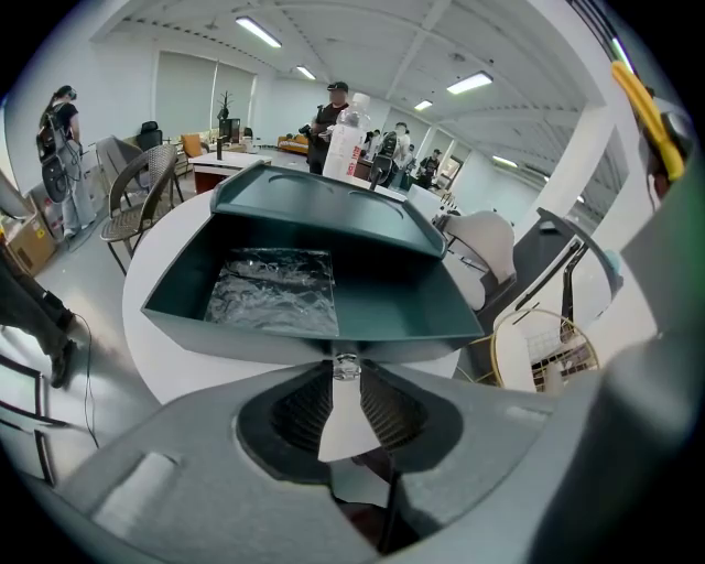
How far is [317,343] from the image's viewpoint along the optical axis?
0.104 m

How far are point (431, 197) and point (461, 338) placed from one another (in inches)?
148.19

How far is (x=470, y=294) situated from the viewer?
70.8cm

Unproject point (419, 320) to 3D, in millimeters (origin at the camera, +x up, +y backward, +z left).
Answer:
(-48, -182, -81)

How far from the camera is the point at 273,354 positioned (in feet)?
0.364

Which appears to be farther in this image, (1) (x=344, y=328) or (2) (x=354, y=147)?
(2) (x=354, y=147)

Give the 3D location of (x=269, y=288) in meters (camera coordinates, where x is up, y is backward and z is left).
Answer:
(-0.008, -0.148, 0.075)

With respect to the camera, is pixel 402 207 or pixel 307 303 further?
pixel 402 207

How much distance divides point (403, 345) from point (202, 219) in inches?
11.88

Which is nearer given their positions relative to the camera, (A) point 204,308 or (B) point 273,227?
(A) point 204,308

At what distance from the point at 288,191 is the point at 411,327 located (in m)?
0.207

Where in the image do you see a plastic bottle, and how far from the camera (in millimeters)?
(344,144), 260 millimeters

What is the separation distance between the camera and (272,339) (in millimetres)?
99

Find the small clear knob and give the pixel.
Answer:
[346, 365]

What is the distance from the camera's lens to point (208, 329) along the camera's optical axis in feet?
0.291

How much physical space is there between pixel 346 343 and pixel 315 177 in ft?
0.746

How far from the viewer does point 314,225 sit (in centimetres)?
14.3

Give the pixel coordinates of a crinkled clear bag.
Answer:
(275, 292)

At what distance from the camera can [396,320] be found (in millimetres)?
174

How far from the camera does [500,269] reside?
726 millimetres
